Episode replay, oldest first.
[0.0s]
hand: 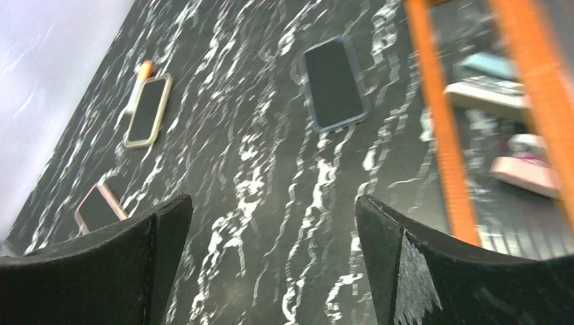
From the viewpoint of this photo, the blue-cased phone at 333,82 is 41.2 cm away.
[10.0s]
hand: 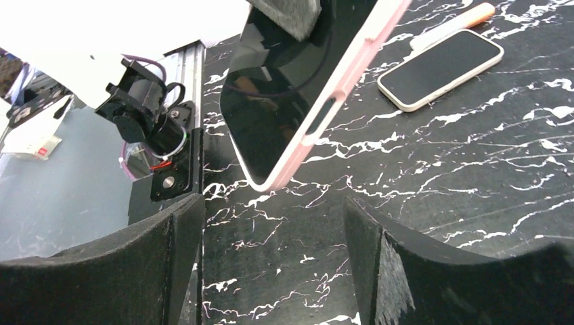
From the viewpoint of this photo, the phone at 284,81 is 11.8 cm away.
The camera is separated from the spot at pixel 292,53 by 11.4 cm.
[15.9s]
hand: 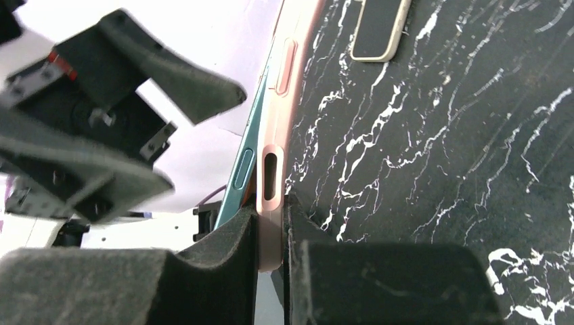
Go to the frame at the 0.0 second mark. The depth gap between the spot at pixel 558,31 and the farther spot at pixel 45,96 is 39.8 cm.
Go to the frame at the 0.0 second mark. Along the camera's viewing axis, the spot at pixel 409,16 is 37.8 cm out.
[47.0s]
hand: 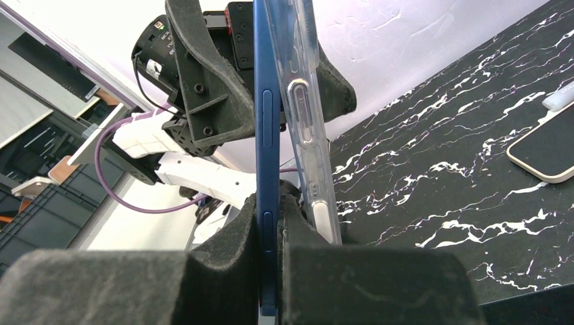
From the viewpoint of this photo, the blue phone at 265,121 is 8.9 cm away.
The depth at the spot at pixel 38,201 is 192.4 cm.
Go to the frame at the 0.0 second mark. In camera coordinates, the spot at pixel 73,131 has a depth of 69.9 cm.
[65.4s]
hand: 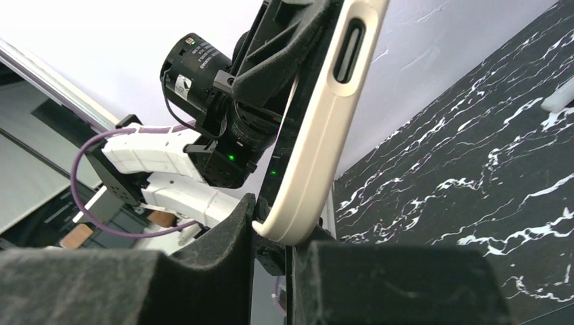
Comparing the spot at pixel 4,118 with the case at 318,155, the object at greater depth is the spot at pixel 4,118.
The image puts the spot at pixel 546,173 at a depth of 31.9 cm.
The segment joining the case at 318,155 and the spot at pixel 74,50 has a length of 77.4 cm.
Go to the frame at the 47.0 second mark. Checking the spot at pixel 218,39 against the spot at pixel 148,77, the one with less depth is the spot at pixel 218,39.
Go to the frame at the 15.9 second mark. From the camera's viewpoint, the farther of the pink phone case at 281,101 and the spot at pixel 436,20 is the spot at pixel 436,20.
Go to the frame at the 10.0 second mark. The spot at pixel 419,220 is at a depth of 30.9 cm.
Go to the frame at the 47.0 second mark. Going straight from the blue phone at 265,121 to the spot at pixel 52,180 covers 252.9 cm.
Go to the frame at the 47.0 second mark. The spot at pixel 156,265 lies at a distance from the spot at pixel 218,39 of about 22.1 cm.
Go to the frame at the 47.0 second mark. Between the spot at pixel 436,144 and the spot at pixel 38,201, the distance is 239.6 cm.
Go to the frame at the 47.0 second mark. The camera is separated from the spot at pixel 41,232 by 187.8 cm.
